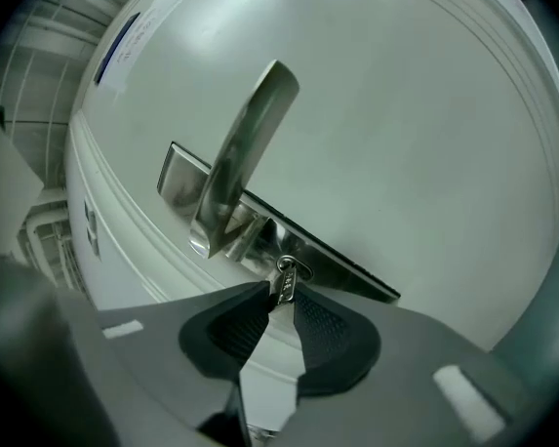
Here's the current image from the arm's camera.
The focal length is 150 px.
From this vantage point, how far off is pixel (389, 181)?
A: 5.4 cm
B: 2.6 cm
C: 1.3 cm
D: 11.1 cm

D

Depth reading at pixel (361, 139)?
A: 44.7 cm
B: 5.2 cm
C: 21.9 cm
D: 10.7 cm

D

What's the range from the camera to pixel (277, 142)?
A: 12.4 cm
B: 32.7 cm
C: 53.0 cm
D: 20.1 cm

A

